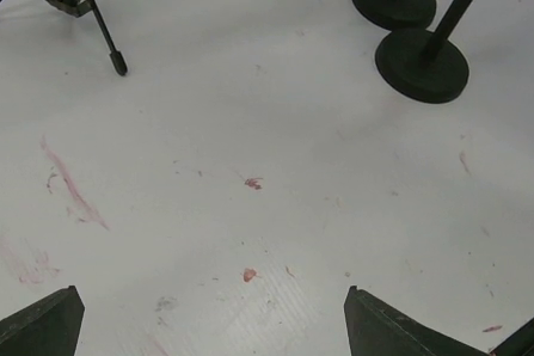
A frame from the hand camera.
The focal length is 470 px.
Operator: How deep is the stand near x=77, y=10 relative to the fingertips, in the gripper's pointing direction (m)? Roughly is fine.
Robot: 0.40
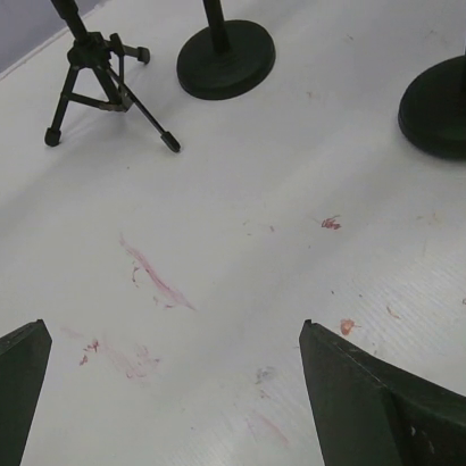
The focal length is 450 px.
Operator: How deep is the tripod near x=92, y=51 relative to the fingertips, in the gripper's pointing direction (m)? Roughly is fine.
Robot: 0.35
